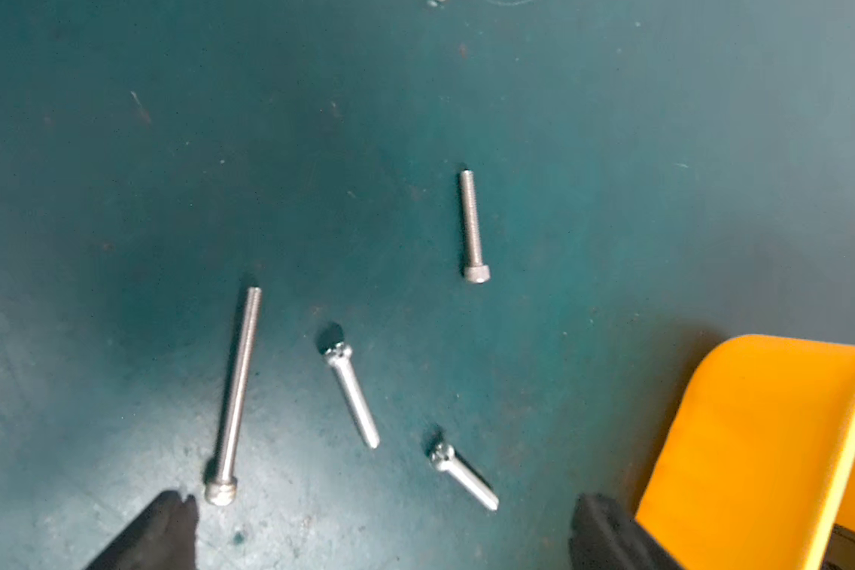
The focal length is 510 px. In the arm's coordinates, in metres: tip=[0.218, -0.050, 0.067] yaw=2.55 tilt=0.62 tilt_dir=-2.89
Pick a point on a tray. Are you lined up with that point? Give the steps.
Tray: pixel (766, 428)
Where the gripper would land if it went straight down: (302, 420)
Offset right in the image ≈ 0.158 m
Offset up in the image ≈ -0.015 m
Image right, in the arm's axes = (cos(yaw), sin(yaw)) = (cos(2.55), sin(2.55)) = (-0.830, 0.558)
Image up, in the arm's axes = (-sin(yaw), cos(yaw)) = (-0.558, -0.830)
Move = offset right × image right + offset up × image up = 0.158 × (-0.830, 0.558) + (-0.015) × (-0.558, -0.830) = (-0.123, 0.101) m
Target = tip + move = (0.218, -0.050) + (-0.123, 0.101) = (0.095, 0.051) m
Distance to move = √((-0.123)² + 0.101²) = 0.159 m
Lined up (within 0.02 m)? 0.159 ≥ 0.02, so no
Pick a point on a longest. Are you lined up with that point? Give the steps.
Longest: pixel (233, 395)
Where the gripper would land if it went straight down: (302, 420)
Offset right in the image ≈ -0.020 m
Offset up in the image ≈ 0.010 m
Image right, in the arm's axes = (cos(yaw), sin(yaw)) = (cos(2.55), sin(2.55)) = (-0.830, 0.558)
Image up, in the arm's axes = (-sin(yaw), cos(yaw)) = (-0.558, -0.830)
Move = offset right × image right + offset up × image up = -0.020 × (-0.830, 0.558) + 0.010 × (-0.558, -0.830) = (0.011, -0.019) m
Target = tip + move = (0.218, -0.050) + (0.011, -0.019) = (0.229, -0.069) m
Distance to move = √(0.011² + (-0.019)²) = 0.022 m
Lined up (within 0.02 m)? 0.022 ≥ 0.02, so no
